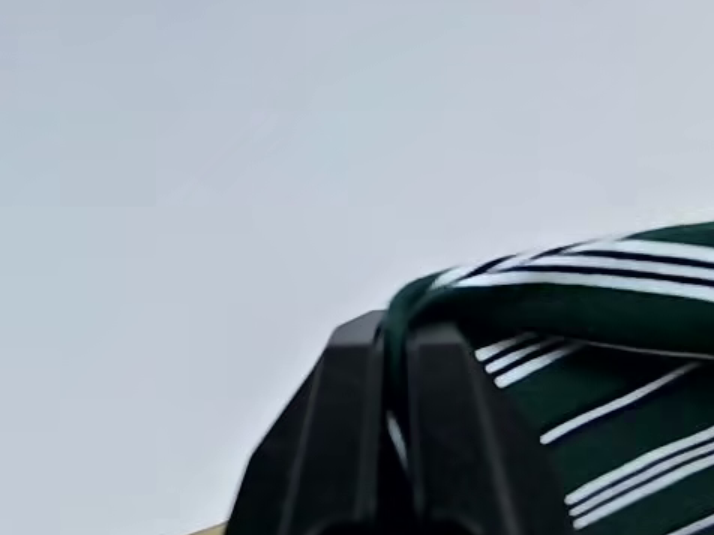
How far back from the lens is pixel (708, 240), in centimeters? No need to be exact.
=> 9 cm
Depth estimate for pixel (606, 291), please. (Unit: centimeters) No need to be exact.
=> 8 cm
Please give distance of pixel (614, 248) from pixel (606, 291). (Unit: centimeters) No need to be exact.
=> 1 cm
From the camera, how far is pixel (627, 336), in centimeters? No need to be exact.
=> 8 cm
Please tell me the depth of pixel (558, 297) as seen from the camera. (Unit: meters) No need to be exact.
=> 0.08 m
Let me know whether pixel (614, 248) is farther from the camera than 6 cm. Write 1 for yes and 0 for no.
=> 1
